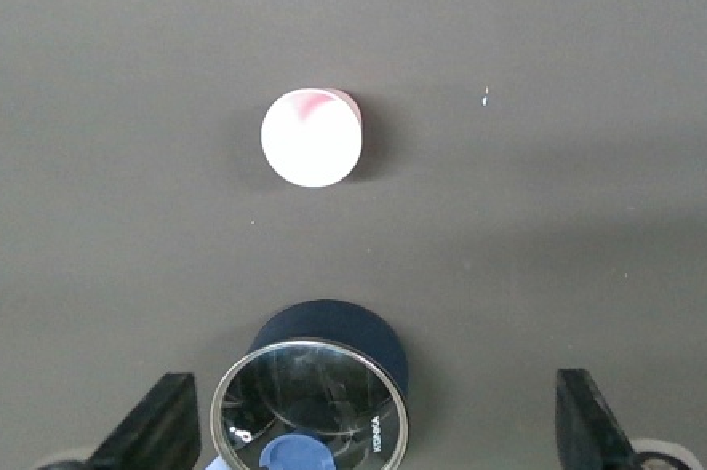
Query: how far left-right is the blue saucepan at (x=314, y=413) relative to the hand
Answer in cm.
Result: left: 7.9
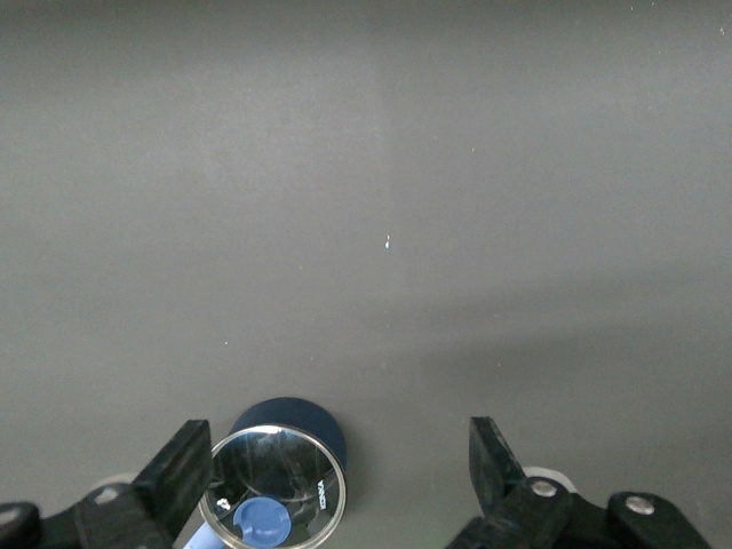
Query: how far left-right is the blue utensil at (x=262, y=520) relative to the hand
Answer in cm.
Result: left: 10.3
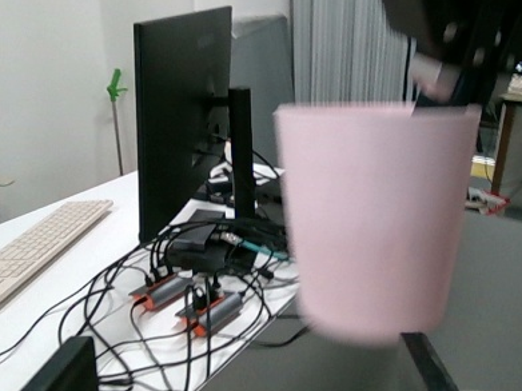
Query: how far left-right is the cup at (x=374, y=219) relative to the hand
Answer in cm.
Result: right: 4.8
